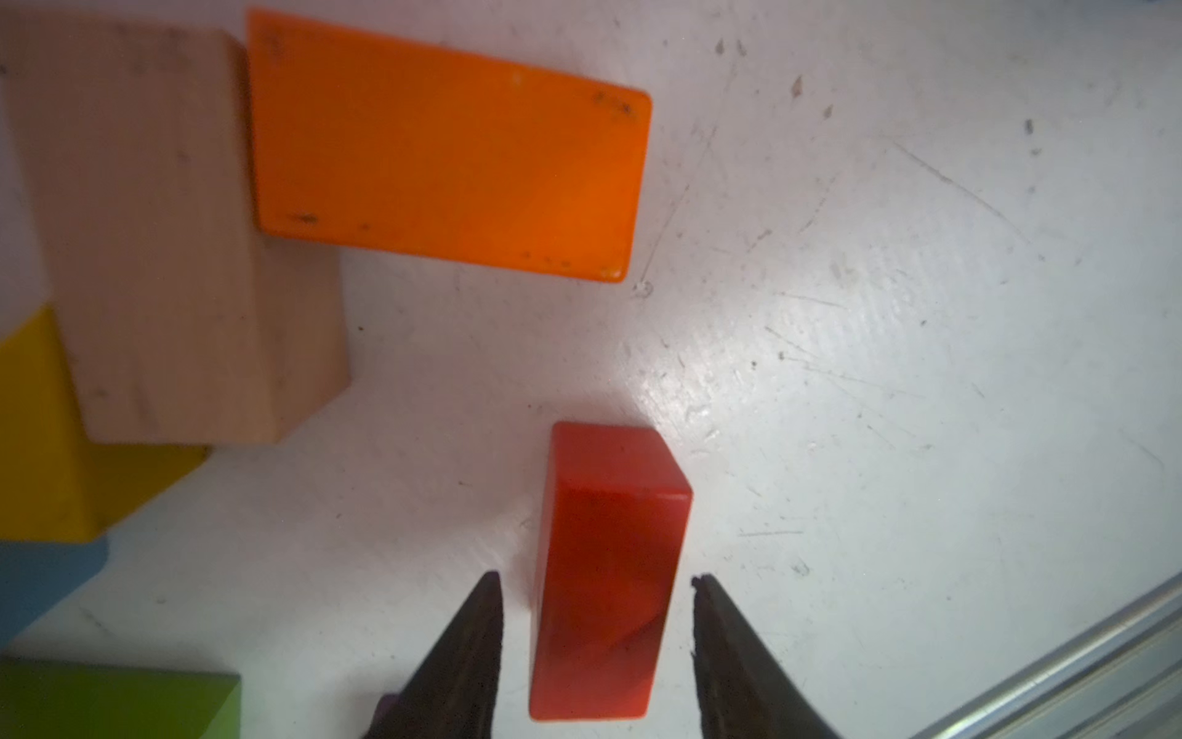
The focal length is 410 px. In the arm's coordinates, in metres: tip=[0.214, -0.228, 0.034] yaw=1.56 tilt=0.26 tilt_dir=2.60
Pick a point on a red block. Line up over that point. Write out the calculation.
Red block: pixel (607, 505)
Going straight down, the gripper lands at: (593, 596)
Error right in the image ≈ 0.002 m
Error up in the image ≈ 0.026 m
Image right, in the arm's axes = (cos(yaw), sin(yaw)) = (cos(1.56), sin(1.56)) = (0.011, 1.000)
Image up, in the arm's axes = (-sin(yaw), cos(yaw)) = (-1.000, 0.011)
Move = error right × image right + error up × image up = 0.002 × (0.011, 1.000) + 0.026 × (-1.000, 0.011) = (-0.026, 0.002) m
Goal = tip + move = (0.214, -0.228) + (-0.026, 0.002) = (0.188, -0.226) m
Distance to move = √((-0.026)² + 0.002²) = 0.026 m
Lined up to begin with (within 0.02 m)? 0.026 ≥ 0.02, so no
